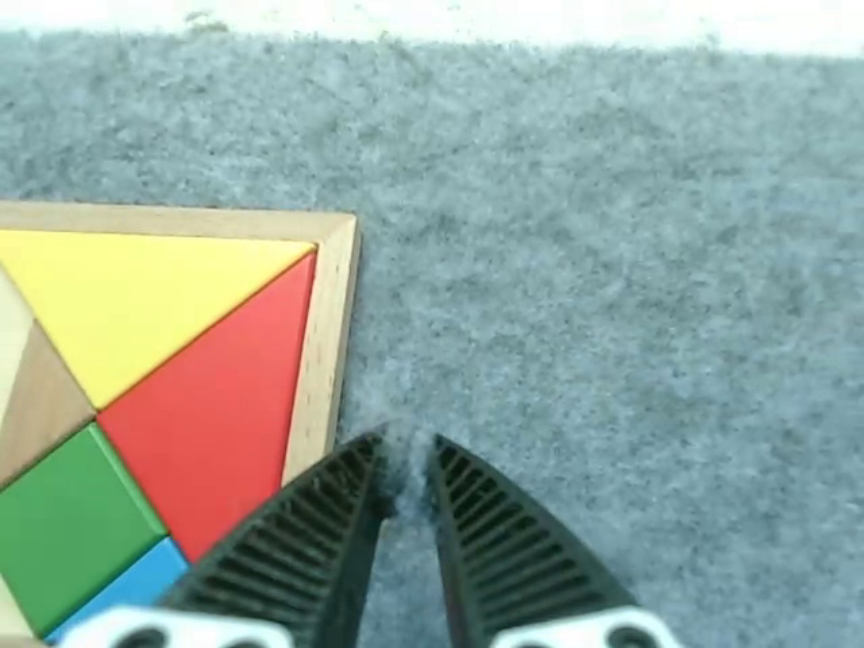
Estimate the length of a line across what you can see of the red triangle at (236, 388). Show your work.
Physical size ≈ 3.8 cm
Edge pixels: (197, 337), (284, 451)
Size in the image = sqrt((284 - 197)^2 + (451 - 337)^2) = 143 px
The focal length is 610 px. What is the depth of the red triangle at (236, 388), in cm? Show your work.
Depth = focal length * physical size / size in the image = 610 * 3.8 / 143 = 16.2 cm
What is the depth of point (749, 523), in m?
0.15
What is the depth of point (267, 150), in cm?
18.7
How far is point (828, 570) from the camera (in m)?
0.14
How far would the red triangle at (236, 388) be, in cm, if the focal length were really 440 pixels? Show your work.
Depth = focal length * physical size / size in the image = 440 * 3.8 / 143 = 11.7 cm
